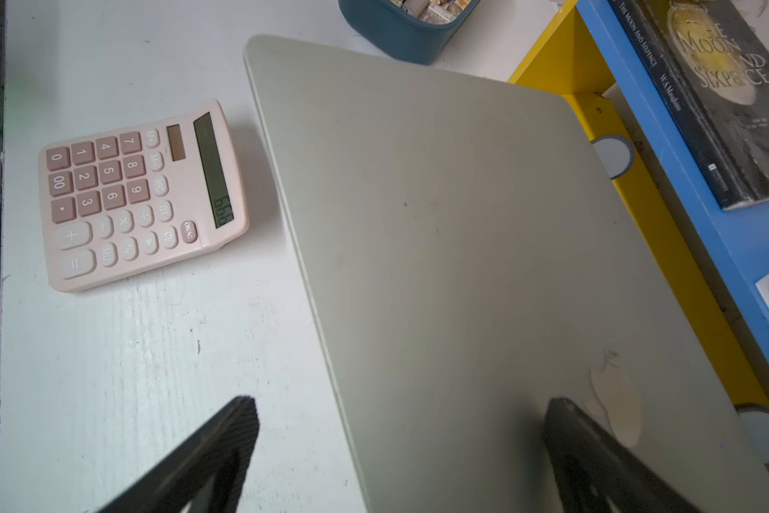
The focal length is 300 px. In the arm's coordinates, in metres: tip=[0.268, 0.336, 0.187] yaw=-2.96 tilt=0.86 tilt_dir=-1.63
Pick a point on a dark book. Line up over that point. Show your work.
Dark book: at (751, 133)
Spot straight below the gripper: (396, 413)
Offset right in the image ≈ 0.306 m
Offset up in the image ≈ 0.180 m
Image right, in the arm's axes = (cos(yaw), sin(yaw)) = (cos(-2.96), sin(-2.96)) = (-0.984, -0.181)
Image up, in the arm's axes = (-sin(yaw), cos(yaw)) = (0.181, -0.984)
Move = offset right × image right + offset up × image up = 0.306 × (-0.984, -0.181) + 0.180 × (0.181, -0.984) = (-0.269, -0.233) m
Goal = tip + move = (0.268, 0.336) + (-0.269, -0.233) = (-0.001, 0.103) m
Distance to move = √((-0.269)² + (-0.233)²) = 0.356 m
Lined up to begin with (within 0.02 m)? 0.356 ≥ 0.02, so no
